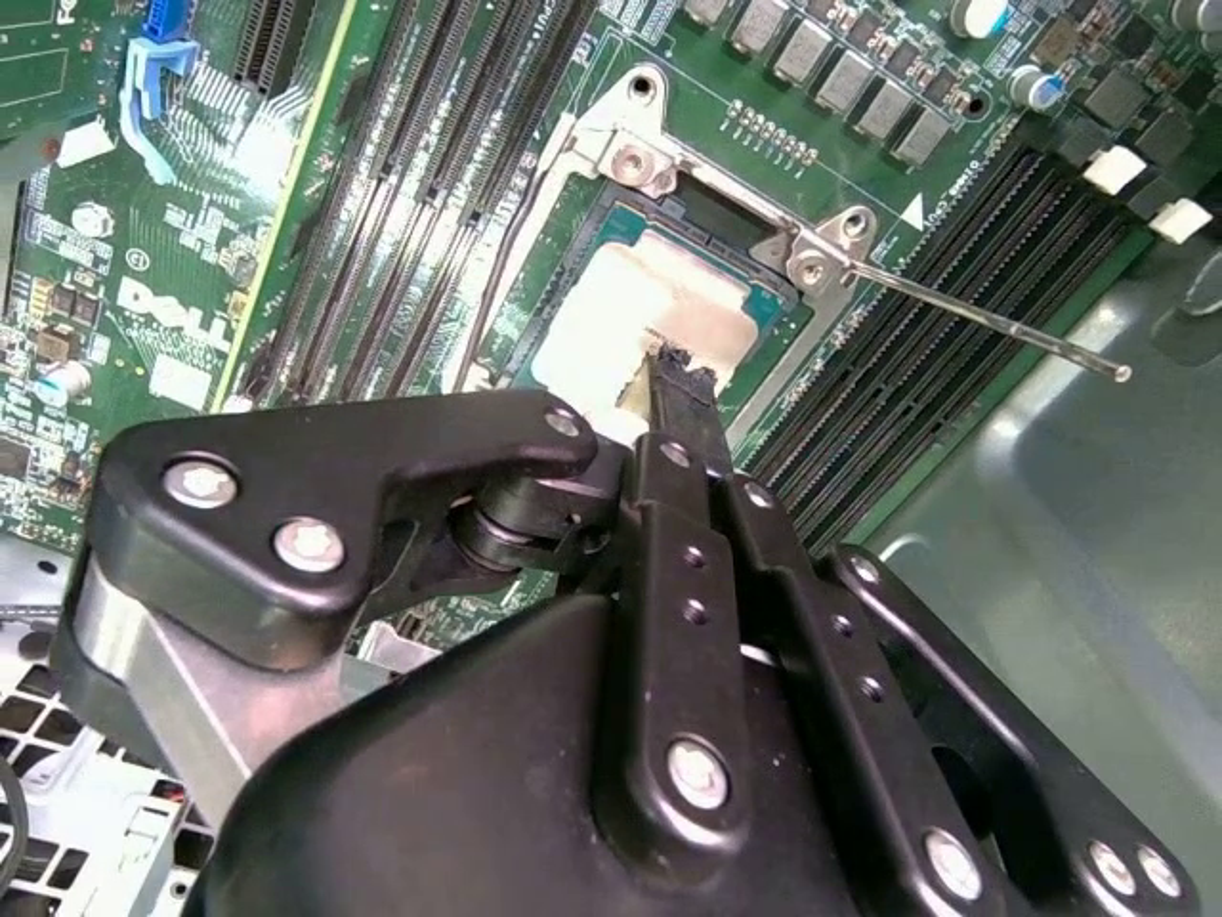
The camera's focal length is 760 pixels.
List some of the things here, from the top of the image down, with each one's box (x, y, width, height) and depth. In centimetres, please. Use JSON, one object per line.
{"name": "green motherboard", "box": [0, 0, 1222, 552], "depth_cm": 16.5}
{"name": "black memory slot", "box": [290, 0, 206, 401], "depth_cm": 14.8}
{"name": "blue plastic clip", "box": [120, 38, 80, 147], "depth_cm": 14.1}
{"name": "black memory slot", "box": [750, 145, 285, 333], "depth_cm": 17.6}
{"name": "black memory slot", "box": [804, 218, 326, 336], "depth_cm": 21.2}

